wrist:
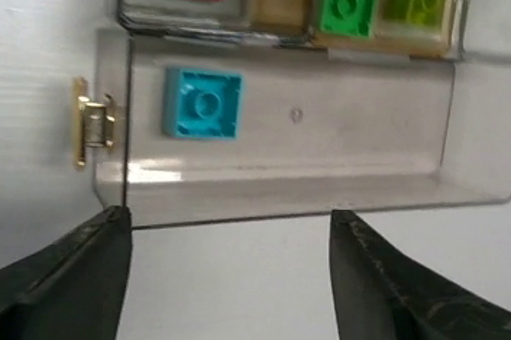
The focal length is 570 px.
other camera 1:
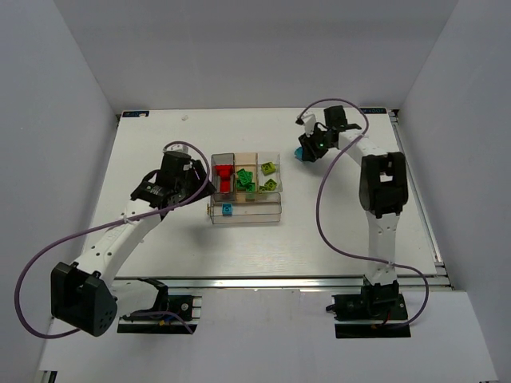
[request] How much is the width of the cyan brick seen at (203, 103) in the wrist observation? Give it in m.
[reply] 0.036 meters
